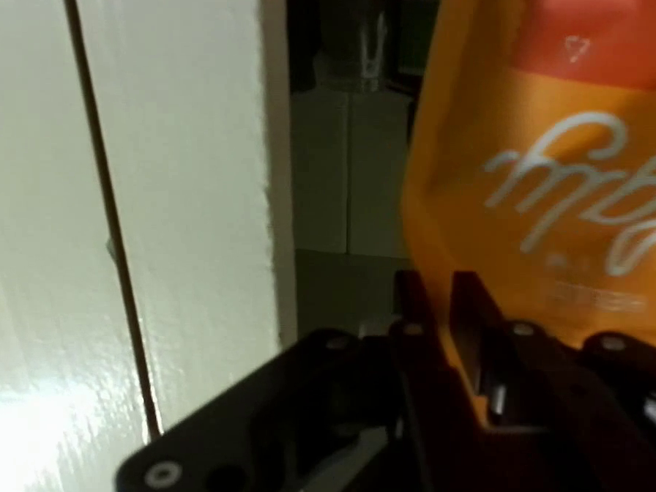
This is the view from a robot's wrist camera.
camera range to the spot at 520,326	128 mm
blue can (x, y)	not visible
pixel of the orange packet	597,203
